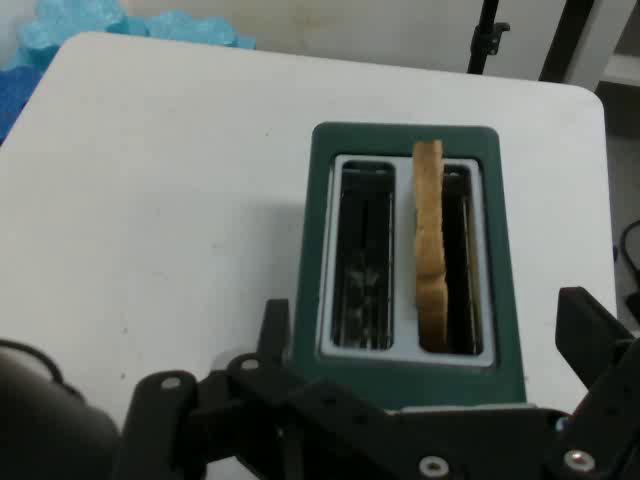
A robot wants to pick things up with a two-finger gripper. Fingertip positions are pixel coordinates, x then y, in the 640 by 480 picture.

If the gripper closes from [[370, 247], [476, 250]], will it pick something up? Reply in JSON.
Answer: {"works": true}

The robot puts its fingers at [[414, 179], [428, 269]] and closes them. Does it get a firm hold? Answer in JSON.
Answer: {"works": false, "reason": "too_narrow"}

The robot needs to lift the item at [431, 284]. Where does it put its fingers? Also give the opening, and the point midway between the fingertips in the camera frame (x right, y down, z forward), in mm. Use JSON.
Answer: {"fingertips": [[390, 228], [455, 227]], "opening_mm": 37, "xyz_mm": [59, -7, 347]}

